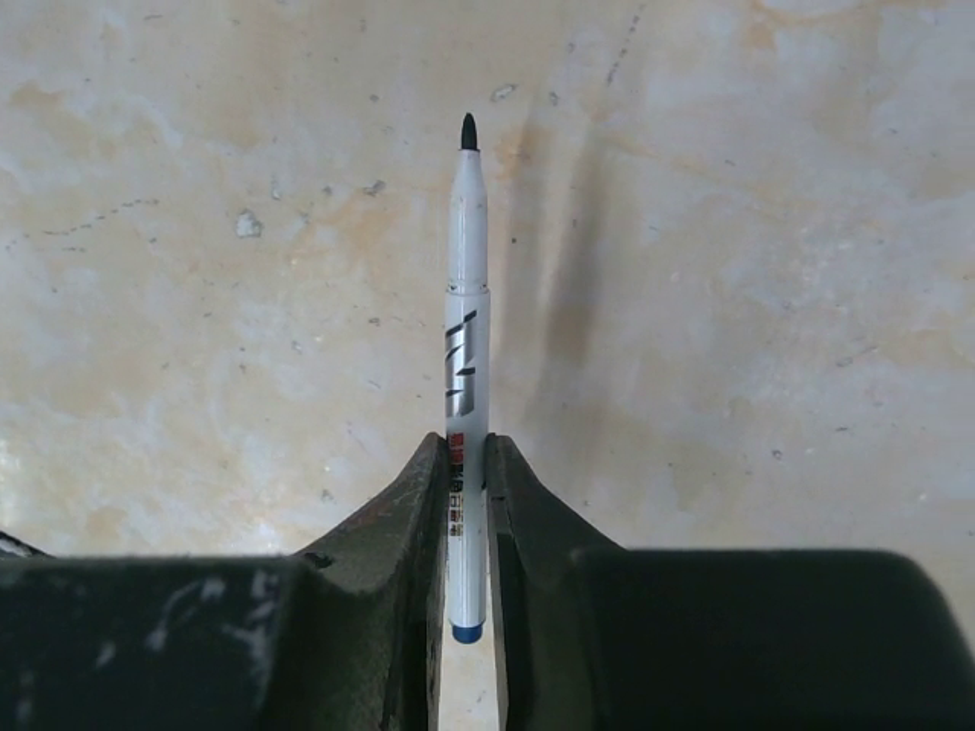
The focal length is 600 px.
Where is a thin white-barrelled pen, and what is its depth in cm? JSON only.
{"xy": [468, 297], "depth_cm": 13.0}
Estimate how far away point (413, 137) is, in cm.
15.8
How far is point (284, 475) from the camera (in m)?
0.20
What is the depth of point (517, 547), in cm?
8.1
